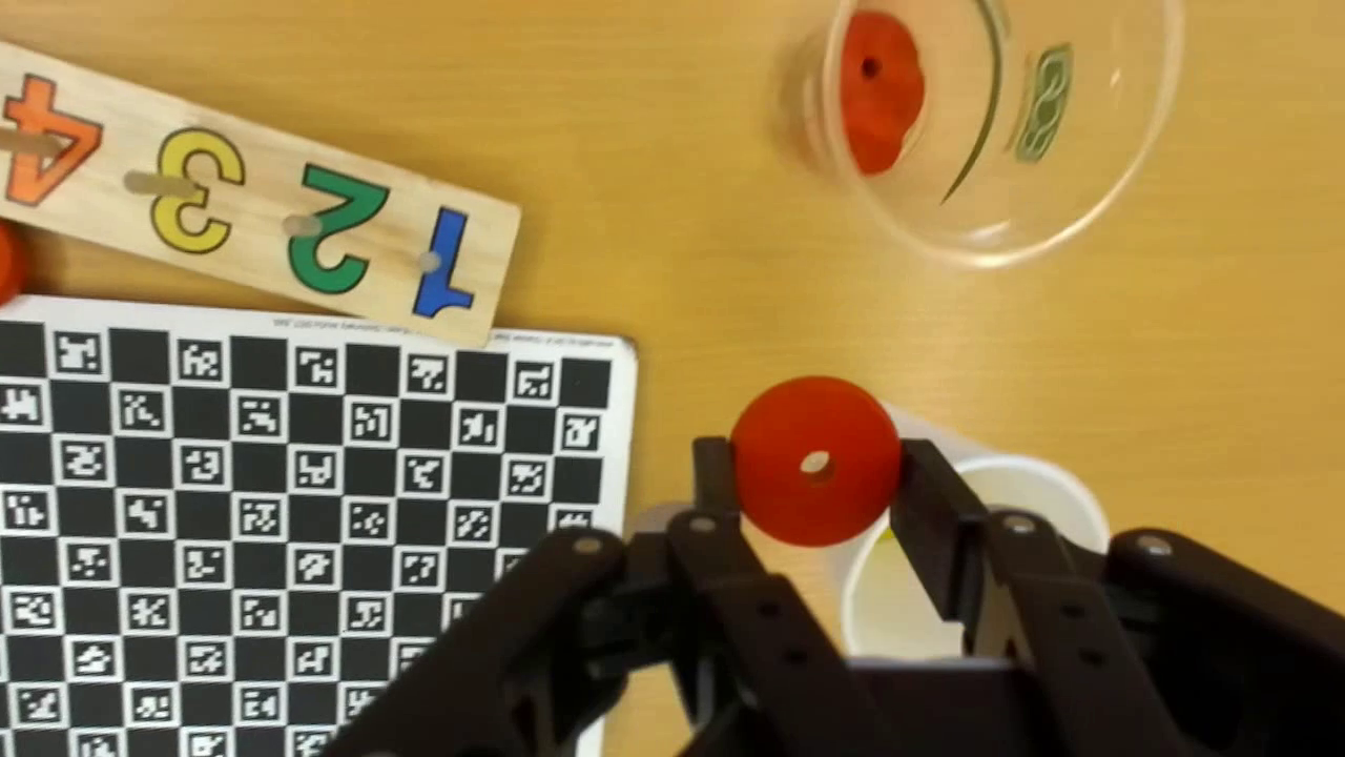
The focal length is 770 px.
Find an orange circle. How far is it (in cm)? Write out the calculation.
Location: (782, 463)
Endpoints: (810, 377), (827, 546)
Apparent span = √((827 - 810)² + (546 - 377)²) = 170 px
Actual span ≈ 3.6 cm
Distance from the camera = focal length · actual span / apparent span = 770 · 3.6 / 170 = 16.3 cm
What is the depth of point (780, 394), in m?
0.15
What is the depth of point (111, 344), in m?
0.28
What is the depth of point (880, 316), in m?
0.32
